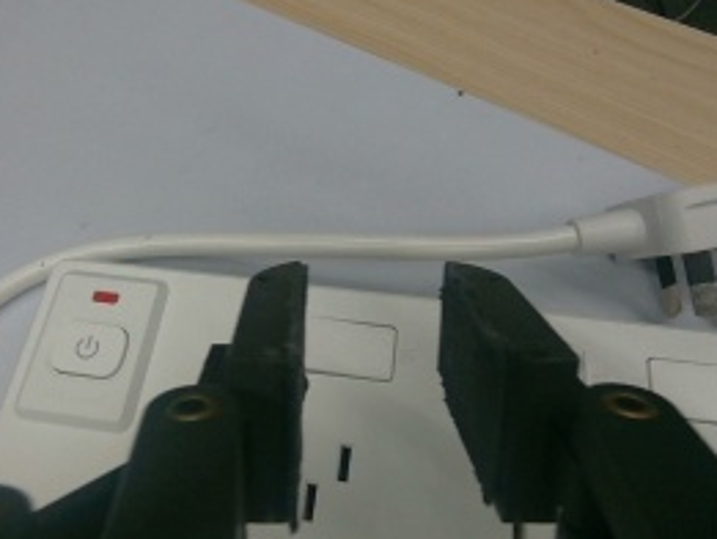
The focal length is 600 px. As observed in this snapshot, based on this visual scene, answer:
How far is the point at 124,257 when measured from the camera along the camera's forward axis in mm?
175

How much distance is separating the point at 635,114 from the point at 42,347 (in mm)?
223

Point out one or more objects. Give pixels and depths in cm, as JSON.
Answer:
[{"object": "light wood strip", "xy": [592, 45], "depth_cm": 25.5}]

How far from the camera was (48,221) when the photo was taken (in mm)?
187

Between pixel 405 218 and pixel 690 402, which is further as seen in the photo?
pixel 405 218

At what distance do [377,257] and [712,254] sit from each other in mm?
88

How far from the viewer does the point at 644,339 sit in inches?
5.72

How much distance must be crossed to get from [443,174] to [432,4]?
0.356 feet

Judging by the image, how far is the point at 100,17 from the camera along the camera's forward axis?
23.1 centimetres

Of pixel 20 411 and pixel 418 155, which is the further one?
pixel 418 155

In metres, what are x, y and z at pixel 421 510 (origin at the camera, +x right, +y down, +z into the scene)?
(0.013, 0.051, 0.127)

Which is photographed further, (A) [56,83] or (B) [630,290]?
(A) [56,83]

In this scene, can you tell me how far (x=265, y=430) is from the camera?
7.3cm

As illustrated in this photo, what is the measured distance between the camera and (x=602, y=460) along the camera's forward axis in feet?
0.207

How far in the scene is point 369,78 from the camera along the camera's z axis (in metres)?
0.217

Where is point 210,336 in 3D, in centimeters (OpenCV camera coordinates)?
(-3.6, 1.6, 14.4)

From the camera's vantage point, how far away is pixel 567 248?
0.163 m

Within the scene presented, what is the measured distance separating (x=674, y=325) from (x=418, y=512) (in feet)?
0.321
